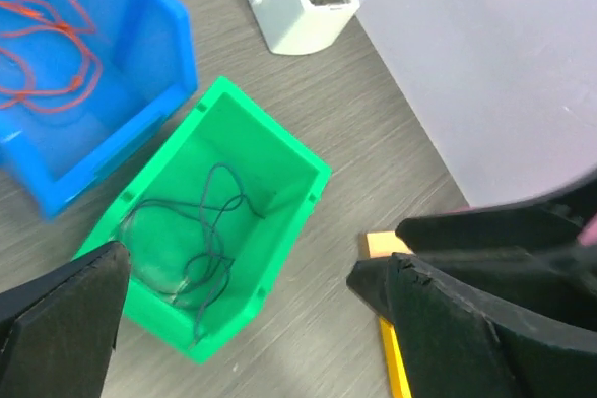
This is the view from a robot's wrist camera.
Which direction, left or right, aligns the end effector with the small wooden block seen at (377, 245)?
Right
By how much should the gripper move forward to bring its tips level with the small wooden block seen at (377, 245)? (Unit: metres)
Roughly 0.181 metres
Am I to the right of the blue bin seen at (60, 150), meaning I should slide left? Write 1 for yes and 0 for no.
1
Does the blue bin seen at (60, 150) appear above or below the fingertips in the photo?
Above
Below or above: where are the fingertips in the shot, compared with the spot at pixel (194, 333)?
Above
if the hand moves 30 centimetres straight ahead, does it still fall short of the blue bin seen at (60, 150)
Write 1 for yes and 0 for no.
0
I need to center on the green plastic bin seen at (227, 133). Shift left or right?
Left
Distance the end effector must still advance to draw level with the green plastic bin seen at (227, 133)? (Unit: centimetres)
Roughly 20.7 centimetres
